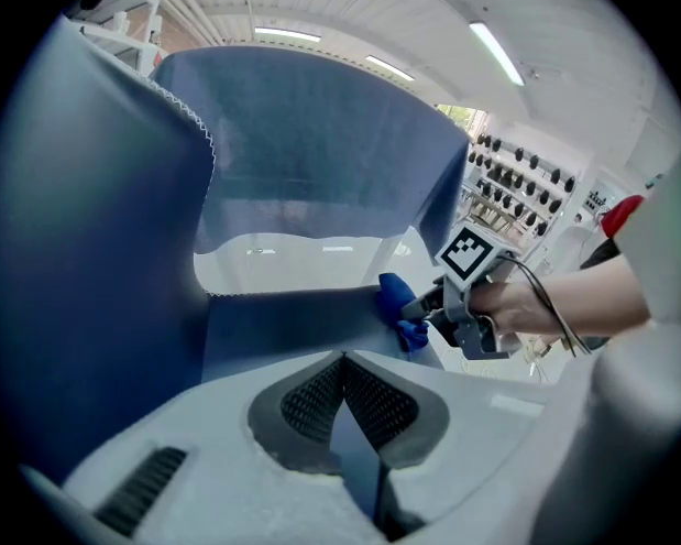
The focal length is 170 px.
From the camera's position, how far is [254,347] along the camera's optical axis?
0.211 meters

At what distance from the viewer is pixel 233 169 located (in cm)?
22.3

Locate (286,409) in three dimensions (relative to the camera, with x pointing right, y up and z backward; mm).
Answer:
(-22, -57, -56)

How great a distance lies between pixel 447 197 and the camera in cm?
38.3

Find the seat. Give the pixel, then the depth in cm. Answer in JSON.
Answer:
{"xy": [286, 318], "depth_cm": 25.9}

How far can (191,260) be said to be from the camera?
0.180 metres

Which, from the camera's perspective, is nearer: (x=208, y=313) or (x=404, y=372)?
(x=404, y=372)

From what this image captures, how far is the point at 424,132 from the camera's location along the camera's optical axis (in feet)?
0.814

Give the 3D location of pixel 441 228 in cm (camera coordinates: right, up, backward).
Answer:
(29.5, 12.8, -43.1)

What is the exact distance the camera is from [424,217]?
1.504ft

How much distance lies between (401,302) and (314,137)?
316mm

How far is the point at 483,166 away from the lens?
236.3 centimetres

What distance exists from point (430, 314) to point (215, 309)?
1.090 ft

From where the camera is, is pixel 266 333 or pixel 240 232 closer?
pixel 266 333

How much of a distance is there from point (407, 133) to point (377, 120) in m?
0.069

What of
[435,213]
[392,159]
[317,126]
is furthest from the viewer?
[435,213]

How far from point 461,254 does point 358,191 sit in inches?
9.33

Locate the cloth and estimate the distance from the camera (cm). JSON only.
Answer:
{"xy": [394, 292], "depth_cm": 30.0}

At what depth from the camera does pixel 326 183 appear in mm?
290
